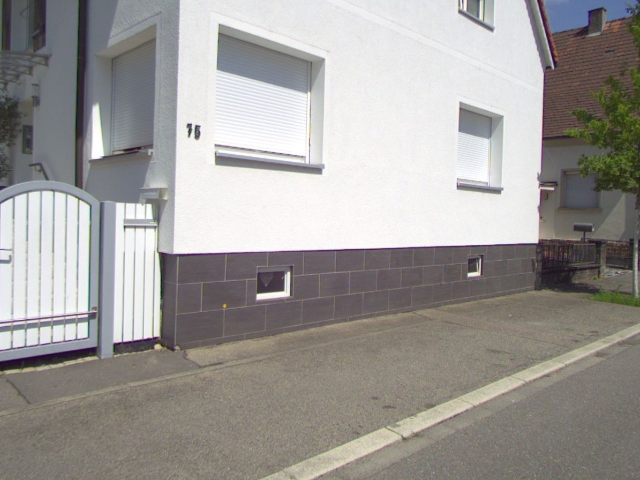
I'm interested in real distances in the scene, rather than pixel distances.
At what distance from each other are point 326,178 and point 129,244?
8.71 feet

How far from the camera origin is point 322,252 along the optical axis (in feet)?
22.4

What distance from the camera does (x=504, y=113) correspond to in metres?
10.3

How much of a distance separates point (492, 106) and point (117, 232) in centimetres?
732

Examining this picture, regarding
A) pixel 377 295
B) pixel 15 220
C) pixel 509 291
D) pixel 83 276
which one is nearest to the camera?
pixel 15 220

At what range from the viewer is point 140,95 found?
6341mm

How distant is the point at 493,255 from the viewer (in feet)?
33.3

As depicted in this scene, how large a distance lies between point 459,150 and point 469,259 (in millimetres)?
1868

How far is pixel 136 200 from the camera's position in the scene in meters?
5.86

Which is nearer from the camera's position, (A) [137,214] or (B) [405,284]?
(A) [137,214]

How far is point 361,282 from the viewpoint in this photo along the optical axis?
24.3 ft

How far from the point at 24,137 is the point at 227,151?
5.26m

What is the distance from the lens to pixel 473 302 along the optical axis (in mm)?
9310

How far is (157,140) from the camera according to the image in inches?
216

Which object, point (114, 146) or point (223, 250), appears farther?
point (114, 146)

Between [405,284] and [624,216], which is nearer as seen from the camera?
[405,284]

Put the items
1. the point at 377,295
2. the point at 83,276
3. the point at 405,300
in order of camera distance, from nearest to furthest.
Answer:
1. the point at 83,276
2. the point at 377,295
3. the point at 405,300

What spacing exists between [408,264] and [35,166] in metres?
6.16

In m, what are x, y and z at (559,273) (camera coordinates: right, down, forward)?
(5.51, 0.72, 12.68)

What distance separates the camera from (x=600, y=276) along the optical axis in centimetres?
1438

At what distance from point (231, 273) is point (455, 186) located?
4729 mm

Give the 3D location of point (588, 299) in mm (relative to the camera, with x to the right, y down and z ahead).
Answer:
(5074, 1072, 10505)

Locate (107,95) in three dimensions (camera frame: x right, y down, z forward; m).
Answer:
(-2.80, -1.83, 6.80)
